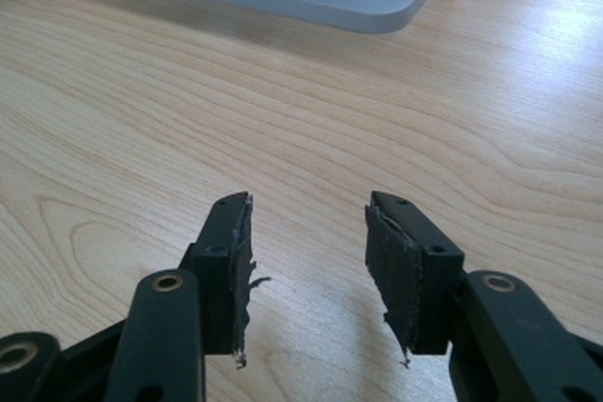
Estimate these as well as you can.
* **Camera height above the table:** 4.8 inches
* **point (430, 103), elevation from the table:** 0.0 inches
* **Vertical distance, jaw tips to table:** 1.1 inches
